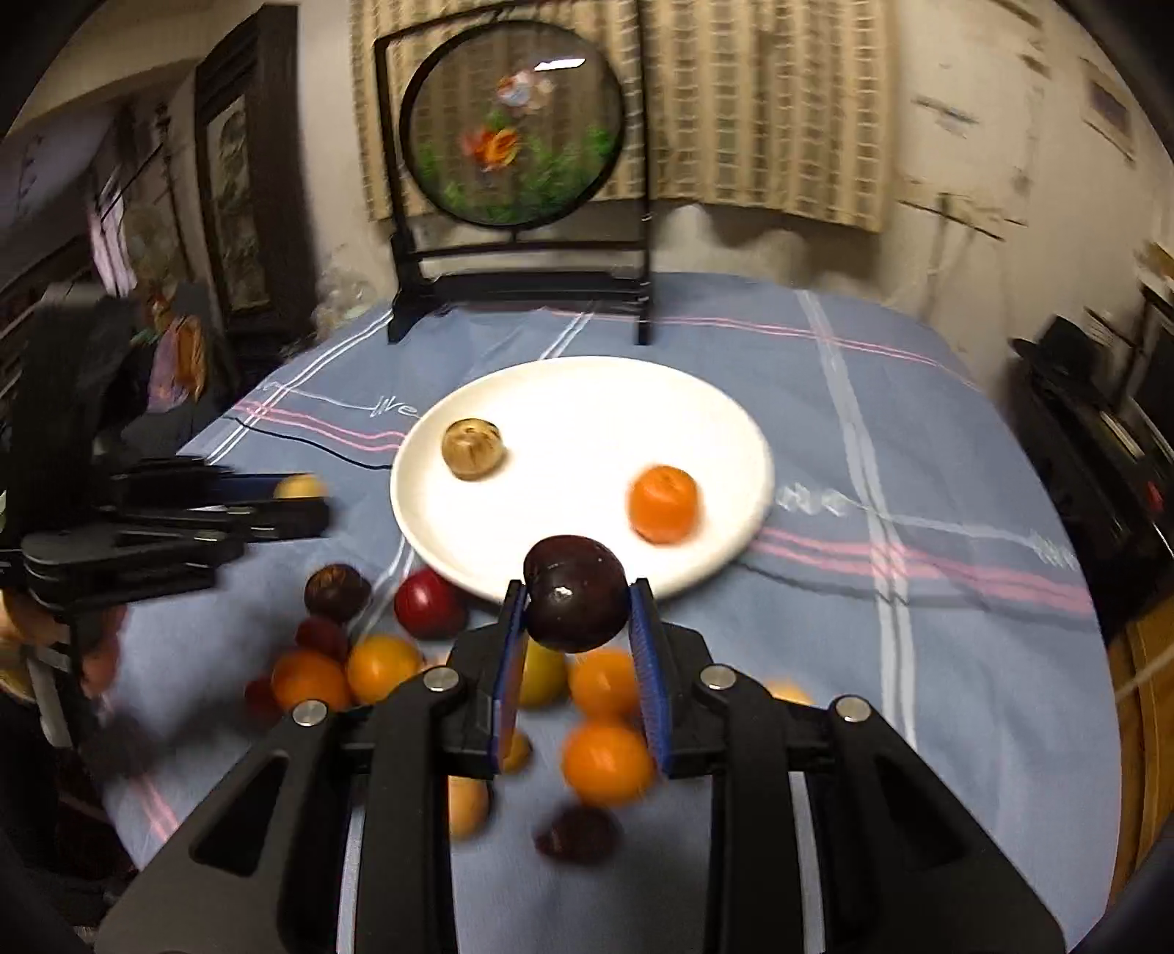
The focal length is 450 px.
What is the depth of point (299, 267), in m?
1.263
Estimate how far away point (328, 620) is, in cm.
21.9
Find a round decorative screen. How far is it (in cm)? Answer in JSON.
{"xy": [516, 122], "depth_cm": 41.5}
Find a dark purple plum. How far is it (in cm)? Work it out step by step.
Position in the image: (577, 593)
Edges: (528, 595), (628, 592)
Apparent span = sqrt((628 - 528)^2 + (595 - 592)^2) = 100 px
Real span ≈ 2.6 cm
Depth = focal length * real span / apparent span = 450 * 2.6 / 100 = 11.7 cm
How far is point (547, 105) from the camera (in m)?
0.394
